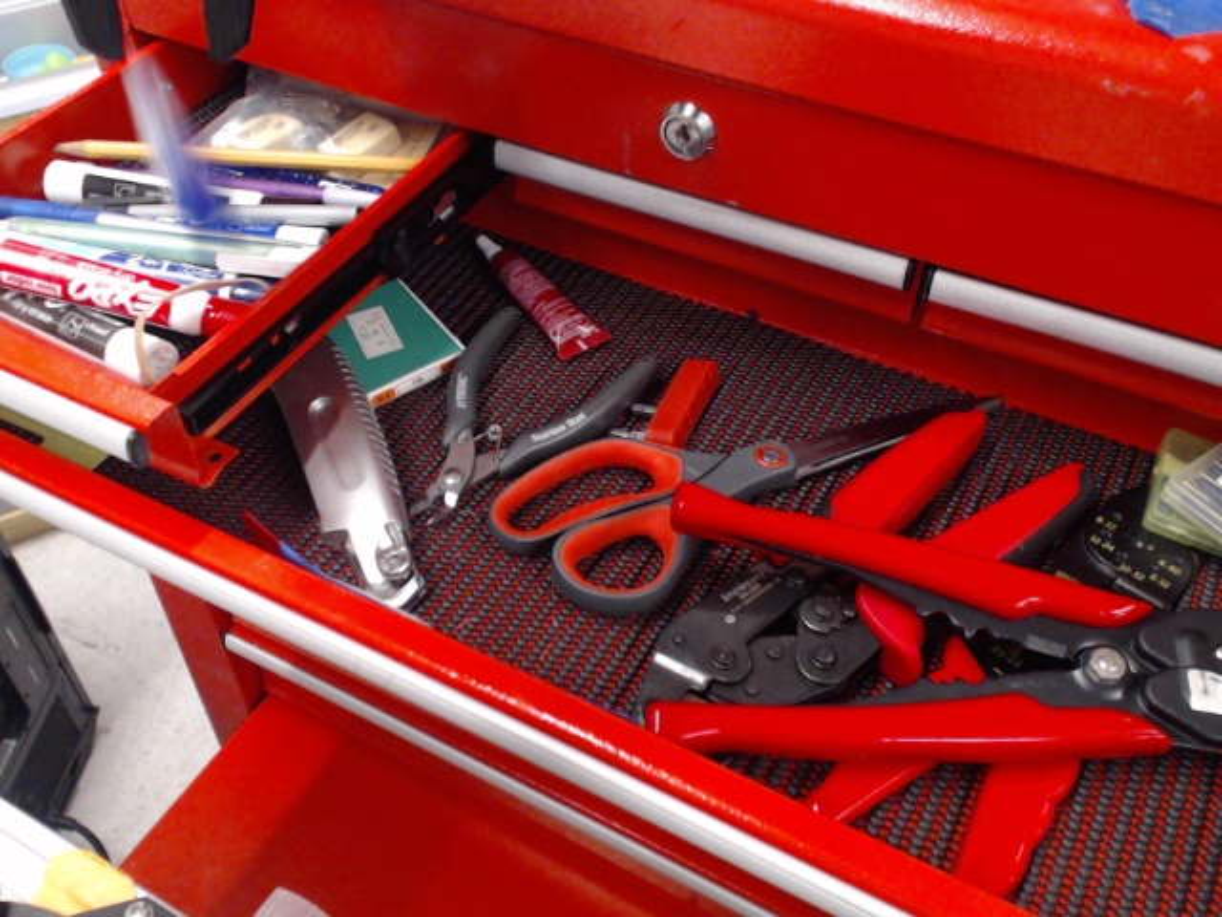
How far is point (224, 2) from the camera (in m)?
0.334
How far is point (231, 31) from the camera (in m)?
0.341
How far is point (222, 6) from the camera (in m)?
0.338
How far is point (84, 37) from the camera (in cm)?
32.9
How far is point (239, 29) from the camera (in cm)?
34.1
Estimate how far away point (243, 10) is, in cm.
33.7
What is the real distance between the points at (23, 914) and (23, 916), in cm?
0.0
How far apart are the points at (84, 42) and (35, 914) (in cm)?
23.2
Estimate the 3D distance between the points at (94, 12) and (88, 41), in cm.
0.9
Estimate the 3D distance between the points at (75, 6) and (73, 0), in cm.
0.2
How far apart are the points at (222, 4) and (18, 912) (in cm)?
24.6
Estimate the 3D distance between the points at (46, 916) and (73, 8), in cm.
23.7
